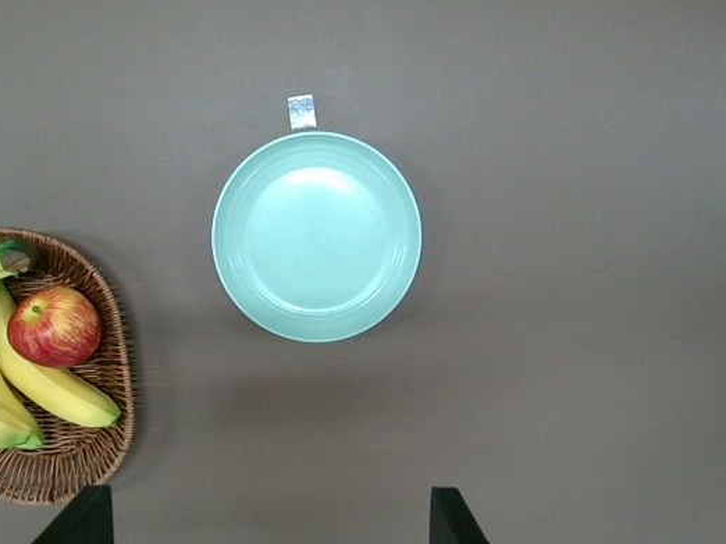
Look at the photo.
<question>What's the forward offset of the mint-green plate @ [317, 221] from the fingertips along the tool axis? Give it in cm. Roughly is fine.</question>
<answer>37 centimetres</answer>
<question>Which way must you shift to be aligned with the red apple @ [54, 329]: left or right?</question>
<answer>left</answer>
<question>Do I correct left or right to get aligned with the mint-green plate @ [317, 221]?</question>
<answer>right</answer>
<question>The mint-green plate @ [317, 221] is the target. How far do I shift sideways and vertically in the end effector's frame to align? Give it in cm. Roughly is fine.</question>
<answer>right 2 centimetres / up 10 centimetres</answer>
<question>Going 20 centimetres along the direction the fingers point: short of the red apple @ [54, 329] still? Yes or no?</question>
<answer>yes</answer>
